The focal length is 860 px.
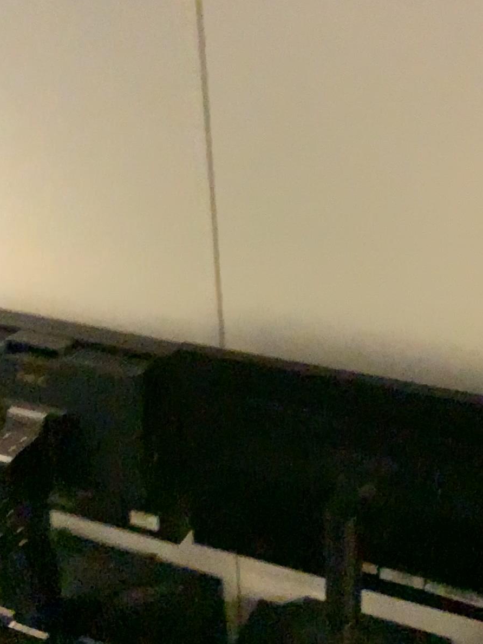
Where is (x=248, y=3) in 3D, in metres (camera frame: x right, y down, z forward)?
(0.01, -0.39, 1.06)

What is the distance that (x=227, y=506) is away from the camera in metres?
1.33

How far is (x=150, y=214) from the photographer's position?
50.2 inches

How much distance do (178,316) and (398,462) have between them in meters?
0.41

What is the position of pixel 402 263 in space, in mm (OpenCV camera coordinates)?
(211, -77, 1123)

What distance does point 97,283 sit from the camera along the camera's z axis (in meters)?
1.39

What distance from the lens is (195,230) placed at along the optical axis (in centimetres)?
125

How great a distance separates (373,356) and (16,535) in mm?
820

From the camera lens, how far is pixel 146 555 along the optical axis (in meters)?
1.57

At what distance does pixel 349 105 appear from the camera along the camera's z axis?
3.48 ft

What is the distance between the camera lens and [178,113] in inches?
46.1

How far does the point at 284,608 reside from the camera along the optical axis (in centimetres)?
147

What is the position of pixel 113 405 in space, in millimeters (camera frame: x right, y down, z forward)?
(-190, 125, 1313)

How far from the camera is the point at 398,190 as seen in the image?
3.54 feet
